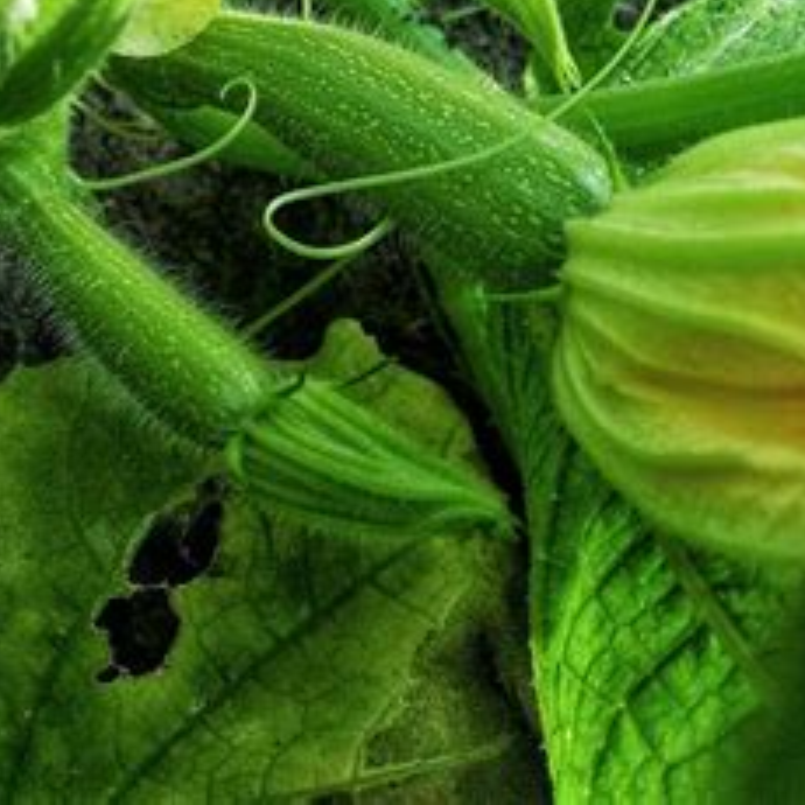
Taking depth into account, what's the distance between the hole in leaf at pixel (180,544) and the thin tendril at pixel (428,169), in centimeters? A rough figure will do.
Approximately 11 cm
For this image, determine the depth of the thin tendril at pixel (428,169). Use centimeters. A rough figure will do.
Approximately 62 cm
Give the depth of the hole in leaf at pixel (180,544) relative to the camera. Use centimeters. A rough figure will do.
Approximately 69 cm
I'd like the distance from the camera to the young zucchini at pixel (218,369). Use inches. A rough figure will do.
Approximately 24 in
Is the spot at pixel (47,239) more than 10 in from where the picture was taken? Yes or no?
Yes
